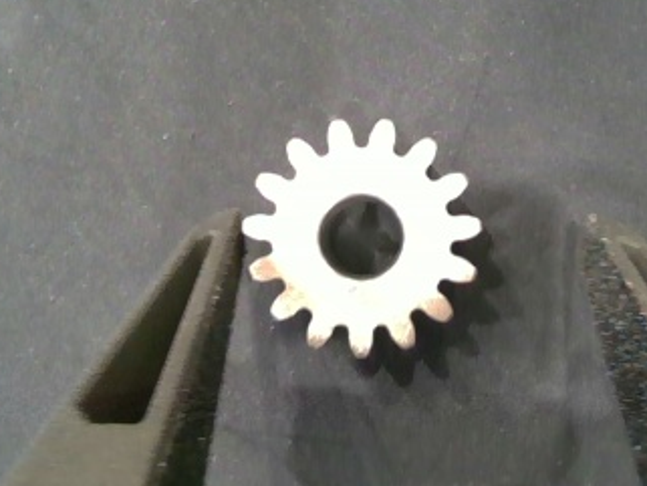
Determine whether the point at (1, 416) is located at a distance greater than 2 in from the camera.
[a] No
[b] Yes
b
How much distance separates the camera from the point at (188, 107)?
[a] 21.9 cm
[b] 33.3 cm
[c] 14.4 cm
c
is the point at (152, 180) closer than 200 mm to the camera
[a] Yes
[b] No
a
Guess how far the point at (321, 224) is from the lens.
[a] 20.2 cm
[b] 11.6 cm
b
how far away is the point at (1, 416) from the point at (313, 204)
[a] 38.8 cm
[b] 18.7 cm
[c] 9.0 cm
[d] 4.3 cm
c
